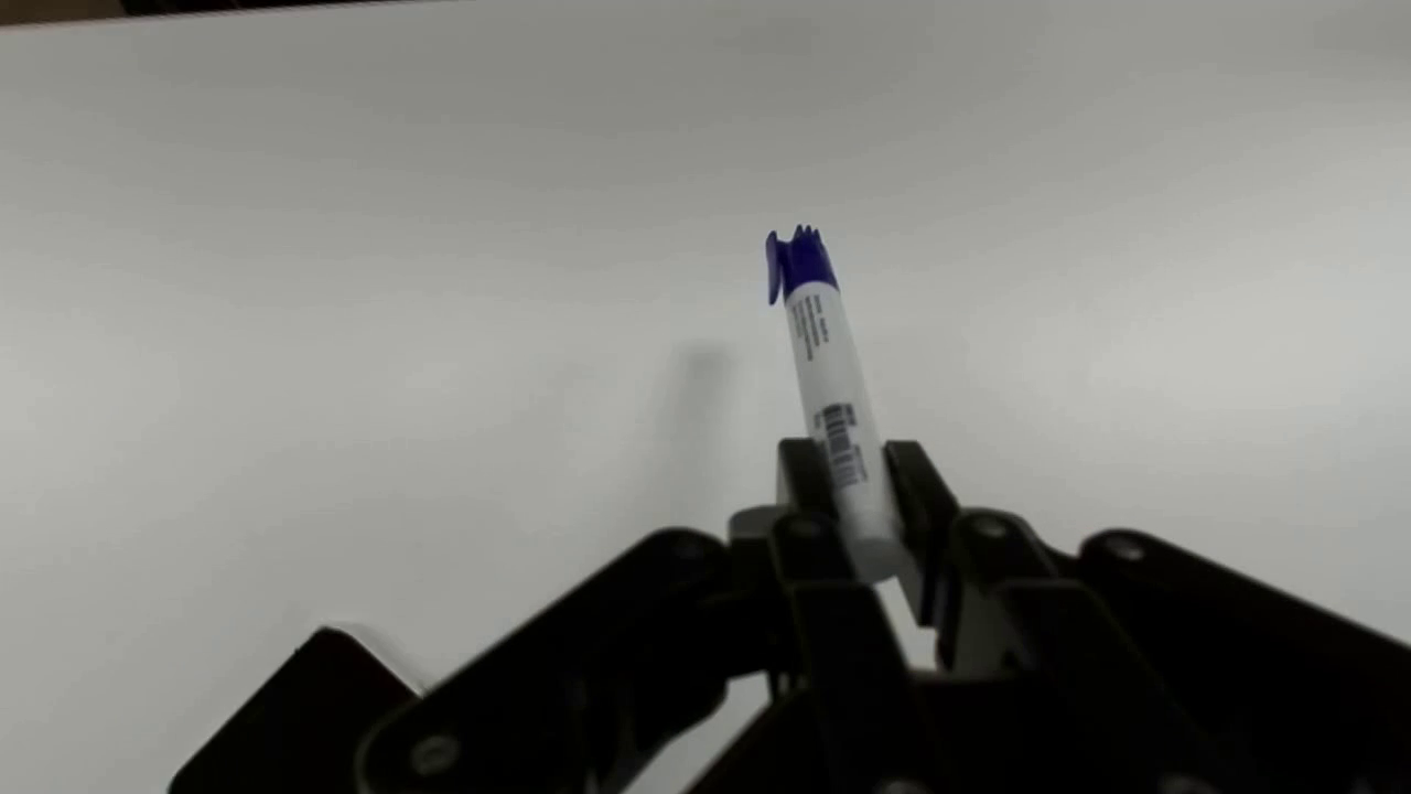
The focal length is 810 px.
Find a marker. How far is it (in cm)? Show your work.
Location: (840, 422)
Edges: (803, 413), (867, 395)
Size in pixels = √((867 − 803)² + (413 − 395)²) = 66 px
Real size ≈ 1.4 cm
Distance = focal length × real size / size in pixels = 810 × 1.4 / 66 = 17.2 cm
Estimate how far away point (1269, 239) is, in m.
0.373
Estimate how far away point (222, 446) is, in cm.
27.8
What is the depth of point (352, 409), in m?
0.287
